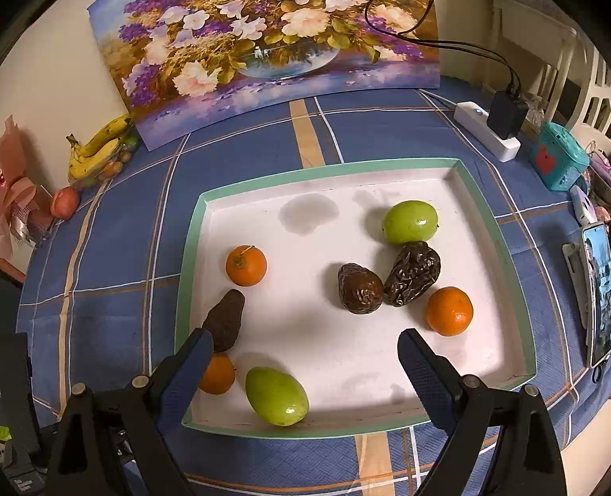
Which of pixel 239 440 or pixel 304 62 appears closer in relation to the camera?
pixel 239 440

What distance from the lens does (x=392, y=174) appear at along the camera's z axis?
234mm

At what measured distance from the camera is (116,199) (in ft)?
1.078

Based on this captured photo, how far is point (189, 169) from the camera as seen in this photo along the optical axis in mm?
311

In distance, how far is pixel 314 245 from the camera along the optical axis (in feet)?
0.720

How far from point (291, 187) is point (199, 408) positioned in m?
0.229

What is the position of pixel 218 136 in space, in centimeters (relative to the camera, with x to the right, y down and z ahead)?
(-13.6, -17.9, 34.1)

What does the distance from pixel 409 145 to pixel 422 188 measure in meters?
0.072

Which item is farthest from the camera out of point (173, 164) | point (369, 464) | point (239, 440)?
point (173, 164)

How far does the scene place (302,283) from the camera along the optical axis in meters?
0.204

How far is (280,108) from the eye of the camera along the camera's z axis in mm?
354

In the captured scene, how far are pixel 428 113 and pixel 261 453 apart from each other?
0.467 m

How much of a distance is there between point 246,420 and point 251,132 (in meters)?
0.354

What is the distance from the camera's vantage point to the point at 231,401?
162 millimetres

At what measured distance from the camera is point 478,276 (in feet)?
0.587

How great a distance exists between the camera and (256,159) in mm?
289

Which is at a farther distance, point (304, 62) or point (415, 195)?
point (304, 62)

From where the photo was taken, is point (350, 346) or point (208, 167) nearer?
point (350, 346)

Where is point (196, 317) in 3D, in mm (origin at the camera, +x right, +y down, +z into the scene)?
(-98, 62, 198)

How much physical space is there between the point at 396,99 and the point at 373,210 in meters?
0.251

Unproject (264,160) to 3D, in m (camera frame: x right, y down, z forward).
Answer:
(-0.051, -0.109, 0.285)

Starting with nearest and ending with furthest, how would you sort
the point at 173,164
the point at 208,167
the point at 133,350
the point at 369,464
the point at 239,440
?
the point at 369,464
the point at 239,440
the point at 133,350
the point at 208,167
the point at 173,164

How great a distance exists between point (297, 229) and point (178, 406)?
186mm
